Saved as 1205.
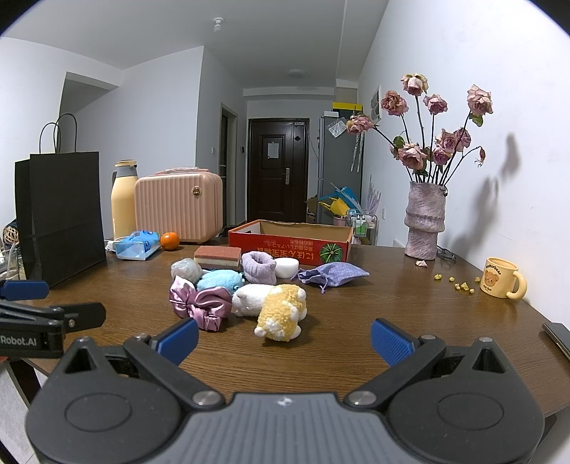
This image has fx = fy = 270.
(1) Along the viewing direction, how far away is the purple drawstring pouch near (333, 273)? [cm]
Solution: approximately 55.4cm
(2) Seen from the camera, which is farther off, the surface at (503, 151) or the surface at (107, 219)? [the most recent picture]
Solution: the surface at (107, 219)
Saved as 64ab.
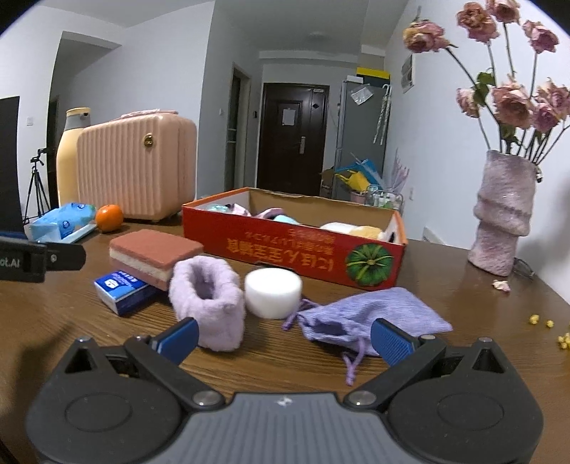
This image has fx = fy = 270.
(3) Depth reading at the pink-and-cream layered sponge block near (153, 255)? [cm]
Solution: approximately 24.9cm
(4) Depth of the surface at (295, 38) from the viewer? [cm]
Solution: approximately 301.0cm
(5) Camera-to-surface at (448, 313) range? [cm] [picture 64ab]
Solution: approximately 28.8cm
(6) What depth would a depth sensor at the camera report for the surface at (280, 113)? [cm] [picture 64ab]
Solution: approximately 421.3cm
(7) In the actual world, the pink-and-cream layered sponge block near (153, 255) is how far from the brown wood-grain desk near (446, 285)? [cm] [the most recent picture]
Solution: approximately 40.1cm
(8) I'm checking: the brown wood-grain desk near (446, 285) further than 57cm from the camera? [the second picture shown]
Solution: no
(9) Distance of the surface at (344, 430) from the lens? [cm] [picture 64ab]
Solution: approximately 4.6cm
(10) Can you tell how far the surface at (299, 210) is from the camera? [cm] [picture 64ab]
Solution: approximately 55.5cm
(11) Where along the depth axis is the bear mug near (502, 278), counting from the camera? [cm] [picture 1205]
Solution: approximately 46.2cm
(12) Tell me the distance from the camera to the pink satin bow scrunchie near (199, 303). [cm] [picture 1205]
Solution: approximately 37.8cm
